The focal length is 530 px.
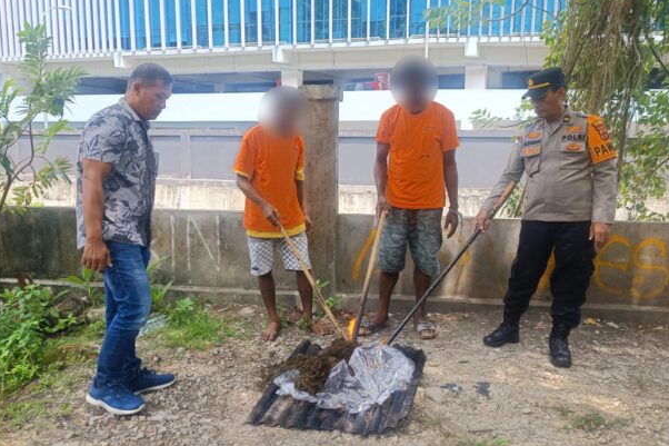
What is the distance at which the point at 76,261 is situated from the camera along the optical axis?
499 cm

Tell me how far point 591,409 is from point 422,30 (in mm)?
18431

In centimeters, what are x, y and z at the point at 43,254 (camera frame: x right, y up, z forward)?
(-271, -29, 501)

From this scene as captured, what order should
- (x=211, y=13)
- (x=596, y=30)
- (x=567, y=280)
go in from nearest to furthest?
(x=567, y=280)
(x=596, y=30)
(x=211, y=13)

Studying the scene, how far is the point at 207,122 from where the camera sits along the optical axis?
63.7 feet

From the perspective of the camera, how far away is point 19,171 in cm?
465

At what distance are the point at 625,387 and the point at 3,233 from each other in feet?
17.4

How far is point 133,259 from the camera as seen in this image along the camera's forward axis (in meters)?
2.97

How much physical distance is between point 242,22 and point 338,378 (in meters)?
20.9

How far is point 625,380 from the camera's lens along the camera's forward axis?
10.9 ft

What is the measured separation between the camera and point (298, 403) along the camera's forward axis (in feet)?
9.97

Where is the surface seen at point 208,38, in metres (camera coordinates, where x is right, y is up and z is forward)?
(-5.23, 7.66, 22.25)

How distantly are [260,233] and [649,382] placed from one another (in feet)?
9.19

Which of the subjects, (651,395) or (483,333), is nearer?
(651,395)

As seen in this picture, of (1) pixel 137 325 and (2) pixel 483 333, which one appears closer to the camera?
(1) pixel 137 325

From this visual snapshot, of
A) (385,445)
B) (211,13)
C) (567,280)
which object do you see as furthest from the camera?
(211,13)

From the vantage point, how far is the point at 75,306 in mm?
4578

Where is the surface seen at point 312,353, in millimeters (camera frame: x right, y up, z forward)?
(-149, -899, 3656)

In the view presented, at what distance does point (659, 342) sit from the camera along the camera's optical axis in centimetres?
393

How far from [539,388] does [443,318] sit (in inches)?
49.5

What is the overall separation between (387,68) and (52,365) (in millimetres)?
19312

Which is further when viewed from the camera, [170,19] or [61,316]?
[170,19]

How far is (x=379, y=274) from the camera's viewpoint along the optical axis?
4.44m
